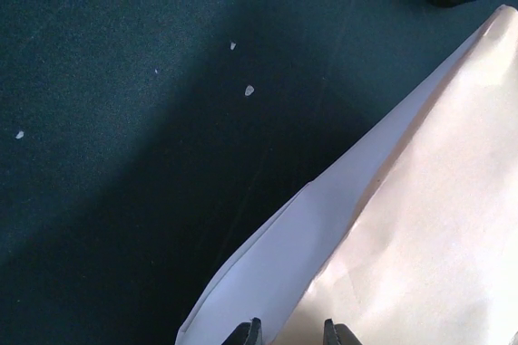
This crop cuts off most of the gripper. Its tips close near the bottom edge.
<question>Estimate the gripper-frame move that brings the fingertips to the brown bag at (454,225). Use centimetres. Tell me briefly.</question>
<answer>Approximately 4.5cm right, 2.7cm up and 1.7cm forward.</answer>
